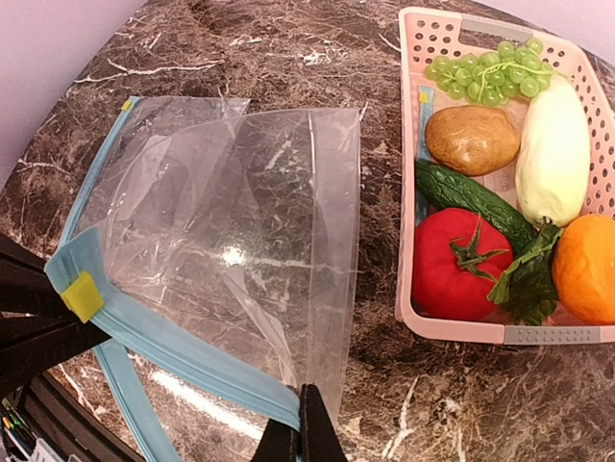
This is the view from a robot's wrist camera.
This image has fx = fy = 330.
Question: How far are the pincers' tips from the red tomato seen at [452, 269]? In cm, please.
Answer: 13.9 cm

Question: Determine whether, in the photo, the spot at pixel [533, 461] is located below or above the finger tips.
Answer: below

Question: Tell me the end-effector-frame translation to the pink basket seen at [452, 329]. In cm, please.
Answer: 8.4 cm right, 3.2 cm down, 6.2 cm forward

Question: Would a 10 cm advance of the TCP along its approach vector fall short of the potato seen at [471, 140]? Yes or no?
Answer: yes

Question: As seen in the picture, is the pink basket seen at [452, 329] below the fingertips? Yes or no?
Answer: no

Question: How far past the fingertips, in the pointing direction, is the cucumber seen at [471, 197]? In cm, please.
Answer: 15.9 cm

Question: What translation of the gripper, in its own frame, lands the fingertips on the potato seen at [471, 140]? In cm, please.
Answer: 13.8 cm right, 5.3 cm up, 18.1 cm forward

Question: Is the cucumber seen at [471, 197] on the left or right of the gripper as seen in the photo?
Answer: right

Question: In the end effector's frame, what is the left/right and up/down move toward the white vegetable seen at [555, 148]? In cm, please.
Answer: 19.8 cm right, 6.1 cm up

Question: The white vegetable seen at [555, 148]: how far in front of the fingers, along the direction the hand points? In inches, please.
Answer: 5.6 in

